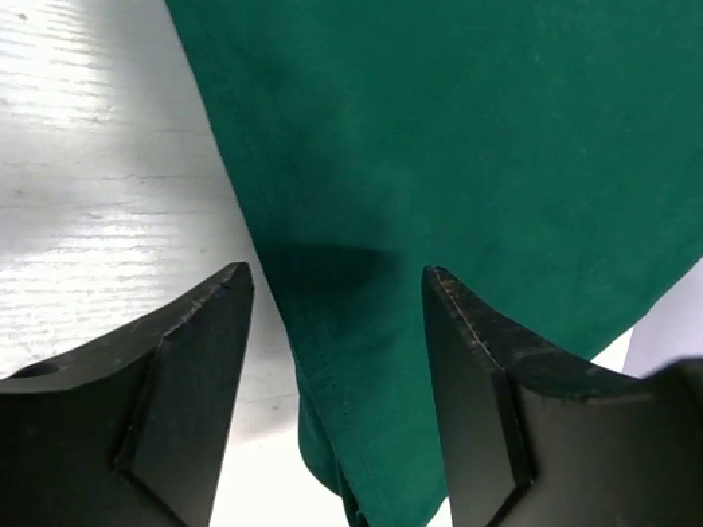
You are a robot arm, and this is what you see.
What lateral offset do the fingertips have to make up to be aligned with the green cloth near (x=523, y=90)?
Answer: 7.2 centimeters to the right
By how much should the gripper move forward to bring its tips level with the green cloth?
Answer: 9.1 centimeters
